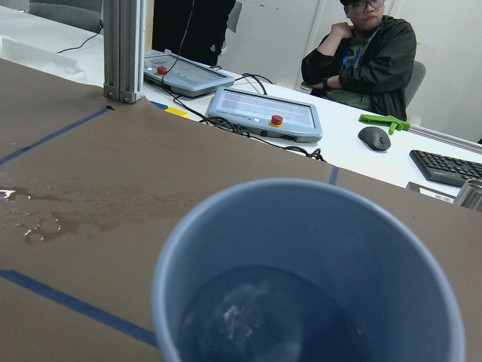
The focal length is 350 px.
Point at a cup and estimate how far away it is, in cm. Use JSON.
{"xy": [218, 312], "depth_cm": 19.2}
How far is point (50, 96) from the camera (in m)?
0.601
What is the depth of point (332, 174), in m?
0.565
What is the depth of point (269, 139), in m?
0.856
